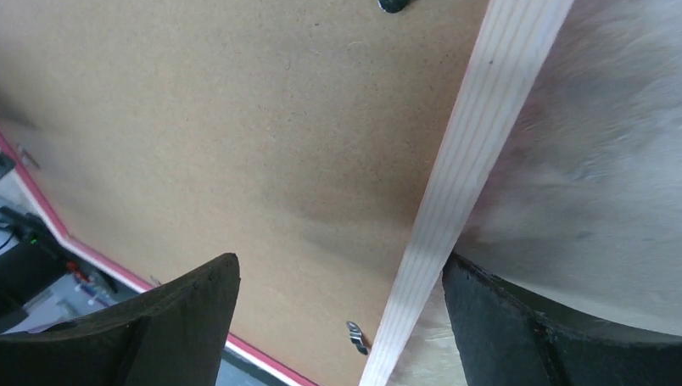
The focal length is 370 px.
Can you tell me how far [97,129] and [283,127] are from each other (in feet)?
0.455

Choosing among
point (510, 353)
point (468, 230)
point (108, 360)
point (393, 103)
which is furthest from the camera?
point (468, 230)

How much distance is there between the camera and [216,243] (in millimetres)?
232

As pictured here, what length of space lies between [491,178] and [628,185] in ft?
0.118

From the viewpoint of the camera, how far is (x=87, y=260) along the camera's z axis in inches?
16.33

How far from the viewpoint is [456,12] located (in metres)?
0.092

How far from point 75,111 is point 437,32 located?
0.215 metres

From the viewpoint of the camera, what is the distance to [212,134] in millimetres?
167

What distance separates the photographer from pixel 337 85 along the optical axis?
4.69 inches

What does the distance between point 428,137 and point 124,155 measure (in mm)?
187

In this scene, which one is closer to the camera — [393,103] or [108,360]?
[108,360]

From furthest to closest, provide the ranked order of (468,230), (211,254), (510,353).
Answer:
(211,254)
(468,230)
(510,353)

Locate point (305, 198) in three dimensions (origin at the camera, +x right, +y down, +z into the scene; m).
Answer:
(-0.016, 0.002, 0.164)

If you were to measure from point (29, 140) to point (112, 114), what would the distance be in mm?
134

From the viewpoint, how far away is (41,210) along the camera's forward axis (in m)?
0.349

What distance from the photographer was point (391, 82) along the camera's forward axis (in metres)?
0.110

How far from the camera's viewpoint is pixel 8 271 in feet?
1.355

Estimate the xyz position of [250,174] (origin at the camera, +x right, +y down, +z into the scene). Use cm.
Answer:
(-4.2, -0.9, 17.2)

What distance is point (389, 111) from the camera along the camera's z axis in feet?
0.383

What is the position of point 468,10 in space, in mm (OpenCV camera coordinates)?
(32, -45, 91)

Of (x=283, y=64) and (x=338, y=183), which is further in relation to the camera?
(x=338, y=183)

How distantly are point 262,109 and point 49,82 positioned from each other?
152mm
